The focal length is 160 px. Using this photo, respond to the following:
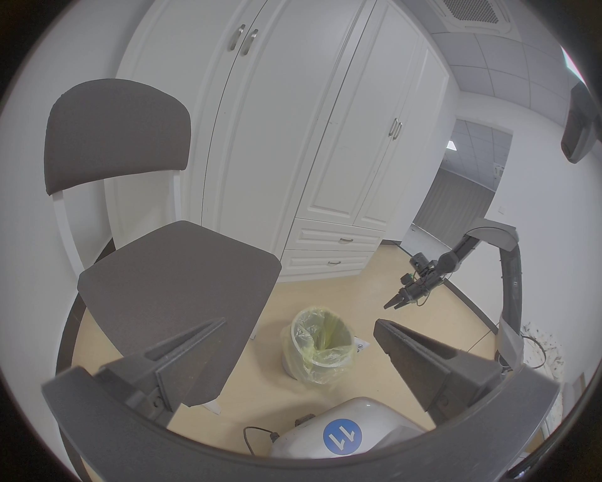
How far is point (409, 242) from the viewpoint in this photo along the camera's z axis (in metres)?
3.172

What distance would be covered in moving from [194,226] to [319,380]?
598 millimetres

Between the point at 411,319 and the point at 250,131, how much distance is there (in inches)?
60.32

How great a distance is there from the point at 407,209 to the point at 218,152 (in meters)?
2.481

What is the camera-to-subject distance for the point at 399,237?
8.087ft

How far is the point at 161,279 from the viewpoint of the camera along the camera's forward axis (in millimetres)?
249

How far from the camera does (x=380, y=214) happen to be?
1019 millimetres

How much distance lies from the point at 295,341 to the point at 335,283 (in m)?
0.772

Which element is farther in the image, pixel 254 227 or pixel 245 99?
pixel 254 227

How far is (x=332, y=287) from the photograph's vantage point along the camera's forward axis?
43.96 inches

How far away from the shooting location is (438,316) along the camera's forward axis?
1.150 metres

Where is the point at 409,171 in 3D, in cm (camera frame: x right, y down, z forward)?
(72.8, -46.6, 91.0)

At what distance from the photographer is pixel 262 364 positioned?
1.777ft

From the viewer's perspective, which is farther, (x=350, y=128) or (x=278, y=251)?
(x=278, y=251)

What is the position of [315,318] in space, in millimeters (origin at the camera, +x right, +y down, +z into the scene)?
(55, 283, 564)

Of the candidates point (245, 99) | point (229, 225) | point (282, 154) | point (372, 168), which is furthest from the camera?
point (372, 168)

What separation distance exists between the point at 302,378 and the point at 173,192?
0.688 meters

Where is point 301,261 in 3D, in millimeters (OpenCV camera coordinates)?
(3, 115, 944)

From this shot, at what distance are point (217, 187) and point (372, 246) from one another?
1.099 m

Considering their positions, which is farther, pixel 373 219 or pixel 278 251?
pixel 373 219

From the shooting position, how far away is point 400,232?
7.868 ft

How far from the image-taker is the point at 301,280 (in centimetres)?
105.3

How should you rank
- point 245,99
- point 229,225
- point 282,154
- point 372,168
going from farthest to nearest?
point 372,168
point 229,225
point 282,154
point 245,99
